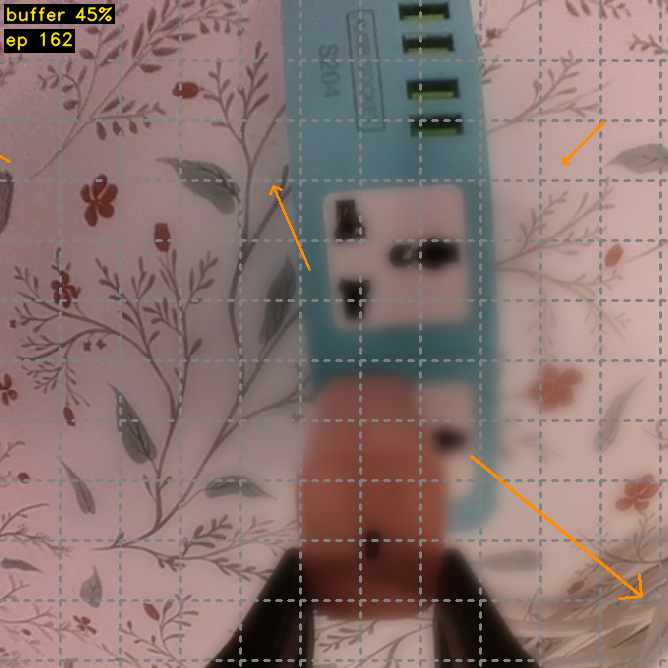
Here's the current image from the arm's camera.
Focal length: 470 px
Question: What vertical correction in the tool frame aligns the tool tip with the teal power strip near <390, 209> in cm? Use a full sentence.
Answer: The up/down move of the end effector in its own frame that lines it up with the teal power strip near <390, 209> is 6.6 cm up.

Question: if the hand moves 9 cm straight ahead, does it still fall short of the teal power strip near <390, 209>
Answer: no

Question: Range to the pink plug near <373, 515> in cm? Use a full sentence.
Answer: The estimated depth of the pink plug near <373, 515> from the camera is 8.0 cm.

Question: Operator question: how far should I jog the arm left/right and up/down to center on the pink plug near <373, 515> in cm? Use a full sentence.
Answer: Aiming the tool tip at the pink plug near <373, 515> without moving forward requires 0.0 cm to the left and 2.3 cm up.

